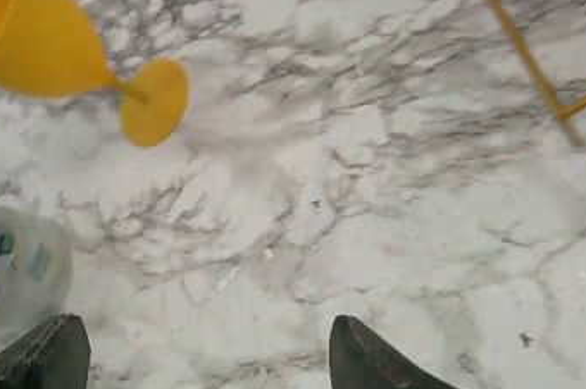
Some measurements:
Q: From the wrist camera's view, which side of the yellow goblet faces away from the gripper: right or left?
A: Left
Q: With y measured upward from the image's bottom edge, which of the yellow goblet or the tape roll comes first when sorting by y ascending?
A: The tape roll
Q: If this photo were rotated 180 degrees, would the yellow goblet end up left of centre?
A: No
